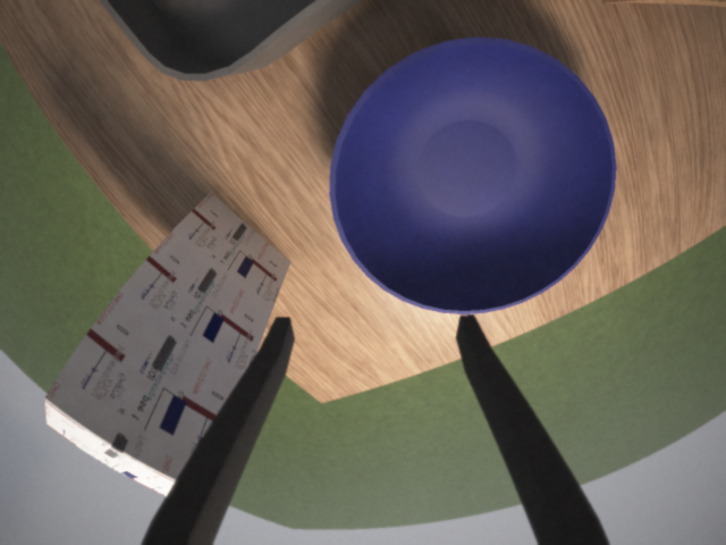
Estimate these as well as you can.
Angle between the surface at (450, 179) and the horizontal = 0 degrees
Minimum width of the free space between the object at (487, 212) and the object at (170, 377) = 62 mm
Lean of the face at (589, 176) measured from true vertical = 29 degrees
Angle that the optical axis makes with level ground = 53 degrees
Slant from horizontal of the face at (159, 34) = 90 degrees
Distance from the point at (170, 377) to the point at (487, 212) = 207 mm
